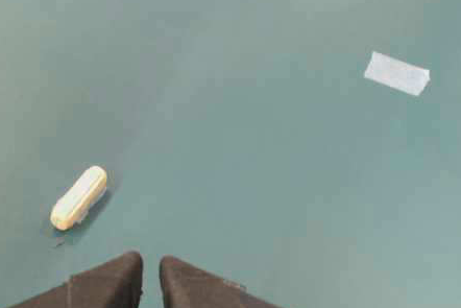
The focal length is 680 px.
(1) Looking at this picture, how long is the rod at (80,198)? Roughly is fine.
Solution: 3 centimeters
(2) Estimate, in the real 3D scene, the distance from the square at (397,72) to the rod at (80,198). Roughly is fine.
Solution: 16 centimeters
